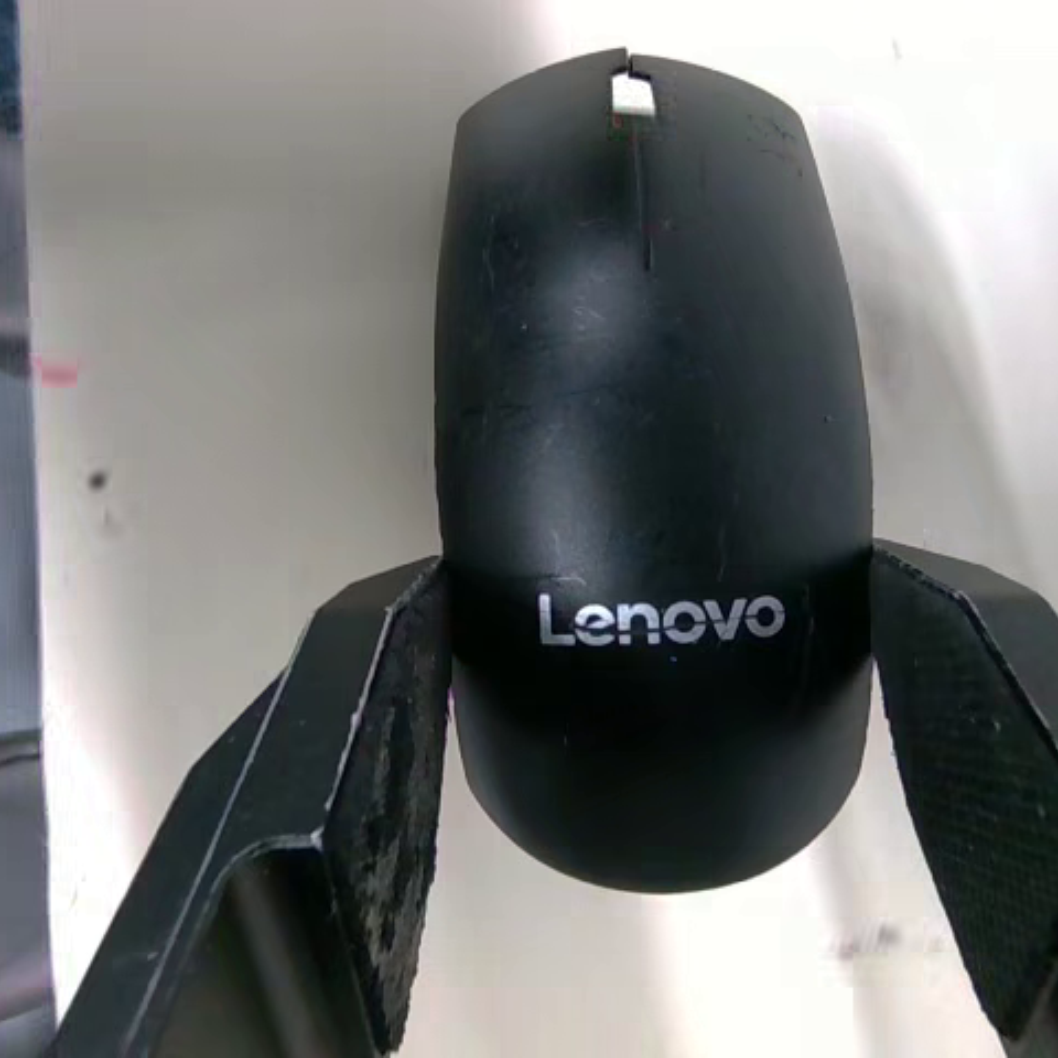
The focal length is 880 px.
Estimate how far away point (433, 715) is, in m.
0.08
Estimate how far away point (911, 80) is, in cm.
19.7
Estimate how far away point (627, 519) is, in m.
0.09
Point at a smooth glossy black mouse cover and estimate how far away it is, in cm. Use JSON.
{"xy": [655, 430], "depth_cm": 9.1}
